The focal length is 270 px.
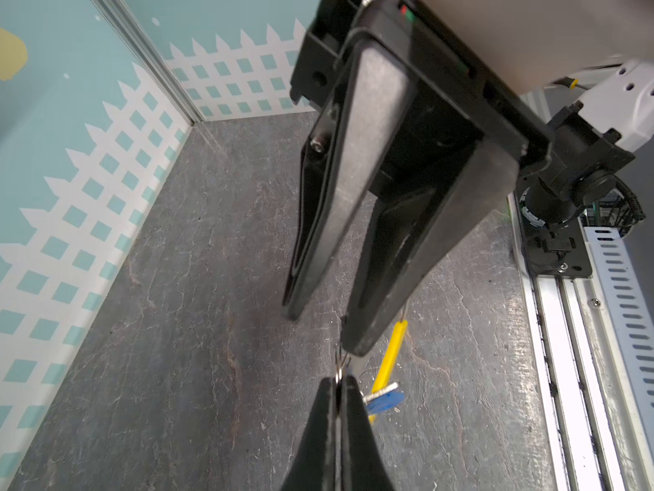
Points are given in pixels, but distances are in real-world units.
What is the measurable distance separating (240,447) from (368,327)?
372 millimetres

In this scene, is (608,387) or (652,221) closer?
(608,387)

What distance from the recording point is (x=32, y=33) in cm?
45.3

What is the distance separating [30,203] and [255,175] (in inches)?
14.22

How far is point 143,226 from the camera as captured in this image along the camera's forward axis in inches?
23.55

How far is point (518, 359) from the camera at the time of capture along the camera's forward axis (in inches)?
12.90

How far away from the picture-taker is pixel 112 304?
20.68 inches

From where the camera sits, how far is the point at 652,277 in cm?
32.6

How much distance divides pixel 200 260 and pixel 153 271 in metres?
0.10

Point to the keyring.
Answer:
(339, 368)

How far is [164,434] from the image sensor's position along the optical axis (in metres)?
0.40

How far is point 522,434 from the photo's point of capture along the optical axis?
298mm

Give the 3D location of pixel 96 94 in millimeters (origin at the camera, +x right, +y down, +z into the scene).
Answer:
(-448, -276, 544)

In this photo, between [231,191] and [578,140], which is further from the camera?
[231,191]

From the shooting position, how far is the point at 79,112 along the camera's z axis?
0.52m

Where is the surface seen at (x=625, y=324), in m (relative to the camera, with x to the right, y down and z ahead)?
(0.355, 0.088, 0.314)

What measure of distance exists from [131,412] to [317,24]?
52.9 cm

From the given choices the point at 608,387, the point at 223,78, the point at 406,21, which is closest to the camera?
the point at 406,21
